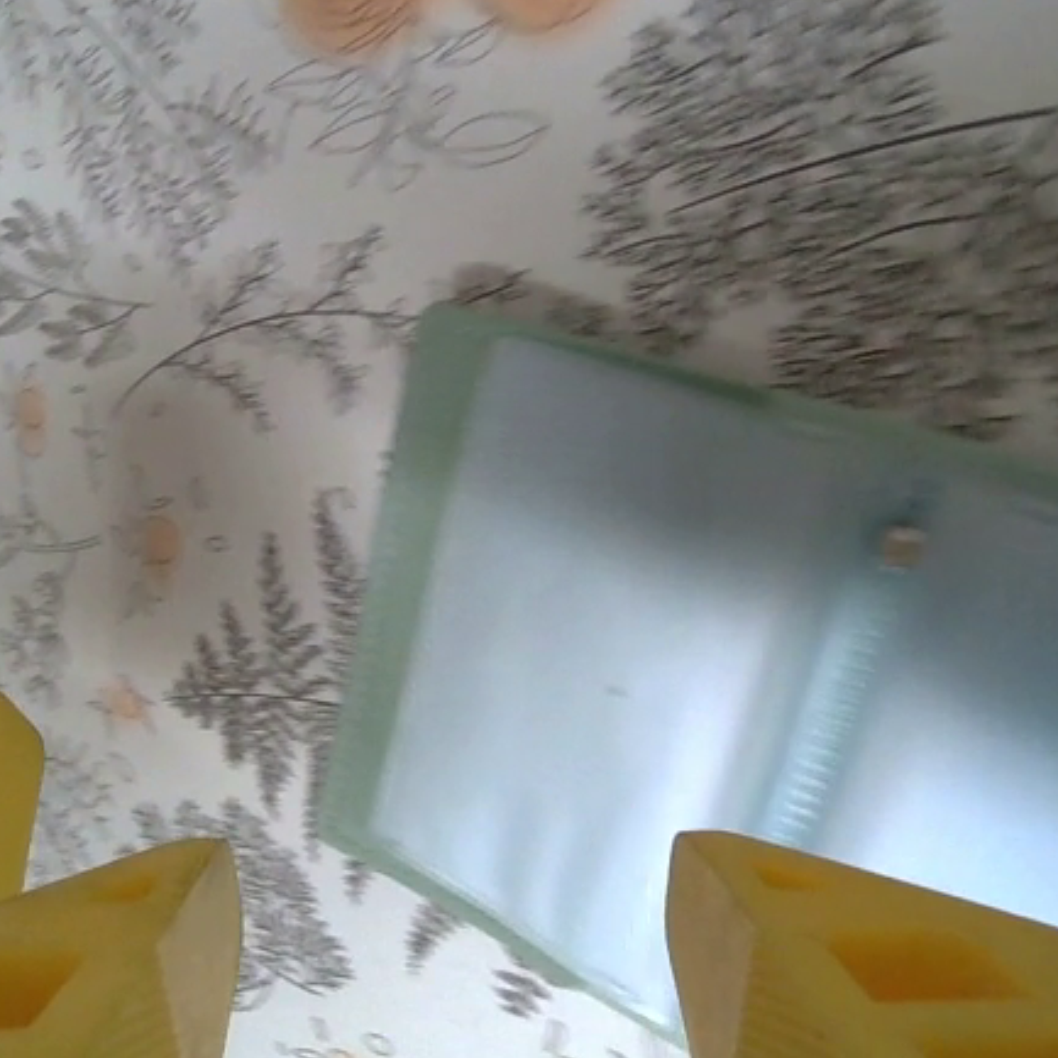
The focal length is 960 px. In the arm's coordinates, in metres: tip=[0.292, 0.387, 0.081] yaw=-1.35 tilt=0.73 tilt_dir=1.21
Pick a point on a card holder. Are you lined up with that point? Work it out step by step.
Card holder: at (670, 602)
Going straight down, the gripper lands at: (709, 721)
Error right in the picture ≈ -0.005 m
Error up in the picture ≈ 0.018 m
Picture right, in the arm's axes = (cos(yaw), sin(yaw)) = (cos(-1.35), sin(-1.35)) = (0.219, -0.976)
Picture up, in the arm's axes = (-sin(yaw), cos(yaw)) = (0.976, 0.219)
Move = error right × picture right + error up × picture up = -0.005 × (0.219, -0.976) + 0.018 × (0.976, 0.219) = (0.016, 0.009) m
Goal = tip + move = (0.292, 0.387) + (0.016, 0.009) = (0.308, 0.396) m
Distance to move = √(0.016² + 0.009²) = 0.018 m
Lined up (within 0.02 m)? 0.018 < 0.02, so yes
